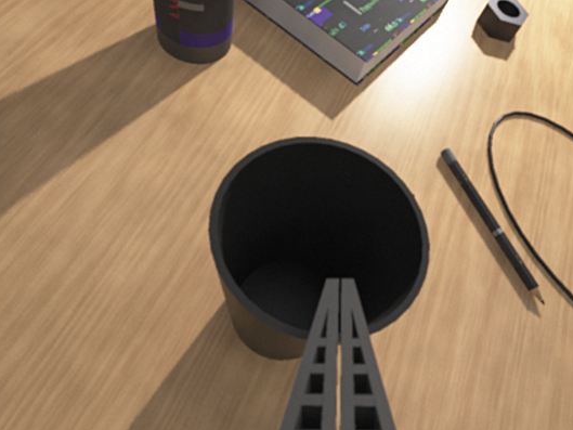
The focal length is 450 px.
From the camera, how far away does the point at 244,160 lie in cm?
17.5

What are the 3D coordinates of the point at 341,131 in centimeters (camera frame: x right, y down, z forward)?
(4.1, -6.0, 32.5)

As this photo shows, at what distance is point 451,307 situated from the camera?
0.27 meters

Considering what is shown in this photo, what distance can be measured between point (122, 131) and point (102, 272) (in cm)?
9.2

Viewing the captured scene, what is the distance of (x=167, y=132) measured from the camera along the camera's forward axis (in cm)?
30.1

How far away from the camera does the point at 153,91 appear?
12.37 inches

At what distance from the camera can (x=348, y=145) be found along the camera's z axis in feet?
0.61

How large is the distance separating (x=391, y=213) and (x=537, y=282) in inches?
6.68

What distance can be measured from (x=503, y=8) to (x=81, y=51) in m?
0.36

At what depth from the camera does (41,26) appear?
0.32 metres

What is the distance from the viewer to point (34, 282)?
0.810ft

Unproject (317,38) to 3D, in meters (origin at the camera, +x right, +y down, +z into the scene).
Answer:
(0.025, -0.134, 0.345)

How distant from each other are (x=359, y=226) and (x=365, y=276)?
0.98 inches

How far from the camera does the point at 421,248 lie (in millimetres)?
171
